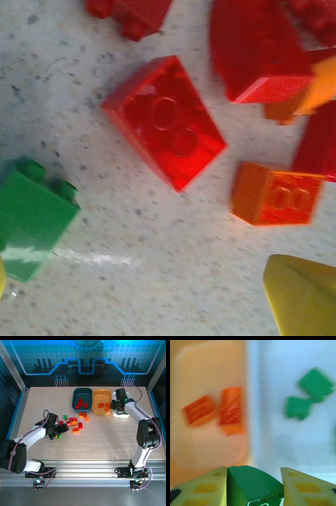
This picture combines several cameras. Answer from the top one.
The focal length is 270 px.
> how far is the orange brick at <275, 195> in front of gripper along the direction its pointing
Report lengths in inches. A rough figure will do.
2 in
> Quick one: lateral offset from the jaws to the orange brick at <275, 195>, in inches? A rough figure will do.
right: 3 in
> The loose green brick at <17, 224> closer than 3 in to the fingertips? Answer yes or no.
yes
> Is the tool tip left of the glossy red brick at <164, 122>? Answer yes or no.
yes
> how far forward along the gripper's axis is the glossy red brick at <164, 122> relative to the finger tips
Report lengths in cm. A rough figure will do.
4 cm
